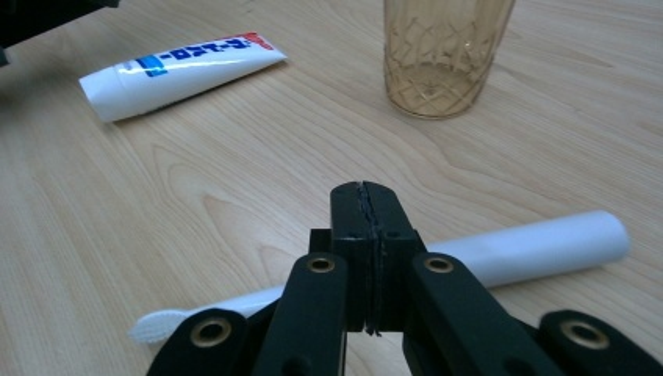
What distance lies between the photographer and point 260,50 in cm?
28.4

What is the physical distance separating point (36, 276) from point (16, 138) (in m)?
0.15

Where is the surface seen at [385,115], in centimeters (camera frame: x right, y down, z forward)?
(4.0, -5.3, 24.8)

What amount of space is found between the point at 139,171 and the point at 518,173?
251 mm

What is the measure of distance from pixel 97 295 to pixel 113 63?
247 mm

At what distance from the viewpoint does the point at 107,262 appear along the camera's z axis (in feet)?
0.64

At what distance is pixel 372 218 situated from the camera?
0.09 metres

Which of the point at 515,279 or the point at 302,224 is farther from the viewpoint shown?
the point at 302,224

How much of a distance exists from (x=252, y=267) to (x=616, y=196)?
208 millimetres

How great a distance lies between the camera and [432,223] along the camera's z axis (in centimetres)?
19.2

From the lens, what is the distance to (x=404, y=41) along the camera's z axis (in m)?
0.20

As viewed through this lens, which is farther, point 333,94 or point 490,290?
point 333,94

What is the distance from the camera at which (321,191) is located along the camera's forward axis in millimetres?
212

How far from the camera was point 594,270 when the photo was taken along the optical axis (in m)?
0.17

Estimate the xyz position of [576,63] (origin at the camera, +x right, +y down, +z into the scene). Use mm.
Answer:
(192, -97, 264)

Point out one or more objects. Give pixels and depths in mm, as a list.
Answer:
- toothbrush handle [532,242]: 156 mm

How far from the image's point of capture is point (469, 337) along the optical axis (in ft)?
0.17

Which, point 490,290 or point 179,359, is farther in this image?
point 490,290
